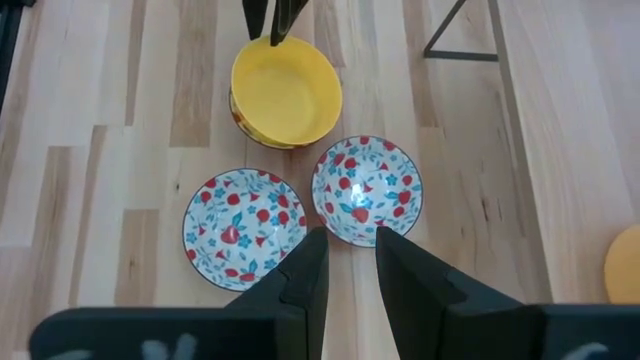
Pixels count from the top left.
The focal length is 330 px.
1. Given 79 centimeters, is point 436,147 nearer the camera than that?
Yes.
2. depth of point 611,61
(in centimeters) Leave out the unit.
30.6
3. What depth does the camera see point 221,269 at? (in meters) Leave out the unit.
0.326
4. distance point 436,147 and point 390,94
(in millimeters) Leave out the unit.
93
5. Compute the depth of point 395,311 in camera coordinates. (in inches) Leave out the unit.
3.4
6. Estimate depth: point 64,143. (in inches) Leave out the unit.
14.5
